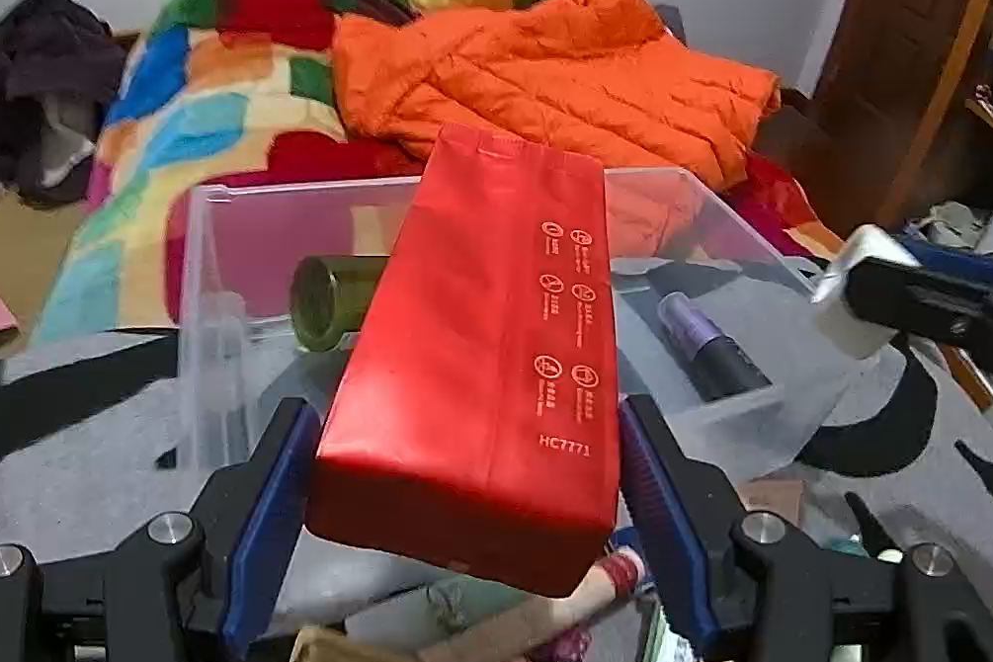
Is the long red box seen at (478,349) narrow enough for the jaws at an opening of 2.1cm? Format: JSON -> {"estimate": false}
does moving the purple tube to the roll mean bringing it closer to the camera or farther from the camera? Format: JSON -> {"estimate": "closer"}
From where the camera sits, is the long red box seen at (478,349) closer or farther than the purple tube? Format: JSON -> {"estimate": "closer"}
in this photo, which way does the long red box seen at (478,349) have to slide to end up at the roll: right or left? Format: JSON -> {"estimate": "right"}
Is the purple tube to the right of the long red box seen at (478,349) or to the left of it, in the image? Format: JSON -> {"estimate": "right"}
